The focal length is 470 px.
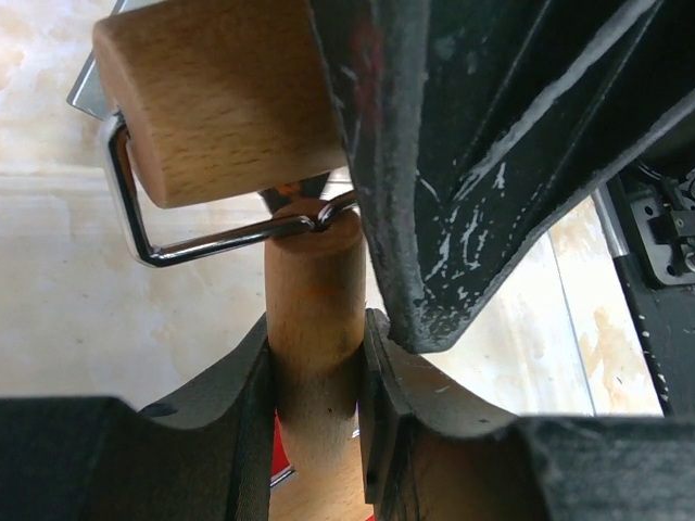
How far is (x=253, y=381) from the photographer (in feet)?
0.301

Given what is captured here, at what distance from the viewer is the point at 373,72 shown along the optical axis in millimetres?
43

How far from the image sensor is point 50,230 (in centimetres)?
20.0

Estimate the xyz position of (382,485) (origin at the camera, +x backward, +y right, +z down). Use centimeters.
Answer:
(-9.2, 0.7, 4.4)

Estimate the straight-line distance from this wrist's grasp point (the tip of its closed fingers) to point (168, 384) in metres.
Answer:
0.089

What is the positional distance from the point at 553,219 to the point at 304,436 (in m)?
0.082

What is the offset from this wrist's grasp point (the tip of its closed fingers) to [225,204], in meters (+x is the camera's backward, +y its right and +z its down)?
(-0.082, -0.054, -0.047)

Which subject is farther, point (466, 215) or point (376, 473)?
point (376, 473)

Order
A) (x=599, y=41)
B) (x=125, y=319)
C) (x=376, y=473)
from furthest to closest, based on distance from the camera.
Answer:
1. (x=125, y=319)
2. (x=376, y=473)
3. (x=599, y=41)

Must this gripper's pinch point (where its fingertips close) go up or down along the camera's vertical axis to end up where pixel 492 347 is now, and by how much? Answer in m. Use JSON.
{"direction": "down", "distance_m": 0.027}

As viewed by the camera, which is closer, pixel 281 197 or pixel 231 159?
pixel 231 159

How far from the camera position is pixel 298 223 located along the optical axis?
0.100 m

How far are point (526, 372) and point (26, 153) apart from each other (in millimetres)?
270

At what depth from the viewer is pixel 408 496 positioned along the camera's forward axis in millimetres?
67

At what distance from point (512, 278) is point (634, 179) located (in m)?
0.124

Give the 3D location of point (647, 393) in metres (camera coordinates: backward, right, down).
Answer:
(-0.273, 0.171, 0.076)

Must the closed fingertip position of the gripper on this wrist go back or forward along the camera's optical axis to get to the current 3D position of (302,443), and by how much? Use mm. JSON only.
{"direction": "back", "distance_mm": 27}

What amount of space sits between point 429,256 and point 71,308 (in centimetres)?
18.2

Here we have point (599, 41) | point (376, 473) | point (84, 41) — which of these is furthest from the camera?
point (84, 41)

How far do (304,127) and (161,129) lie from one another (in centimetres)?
2.1

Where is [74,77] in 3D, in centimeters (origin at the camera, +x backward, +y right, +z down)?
(-22.8, -13.8, -9.2)

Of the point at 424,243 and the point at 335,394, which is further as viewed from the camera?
the point at 335,394

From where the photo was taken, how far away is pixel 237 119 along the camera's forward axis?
0.067m

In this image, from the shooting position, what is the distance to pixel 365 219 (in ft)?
0.210

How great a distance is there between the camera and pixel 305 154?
0.241 ft

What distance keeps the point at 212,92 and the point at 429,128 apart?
3.3cm

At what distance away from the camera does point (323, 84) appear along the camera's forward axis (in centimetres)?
7.1
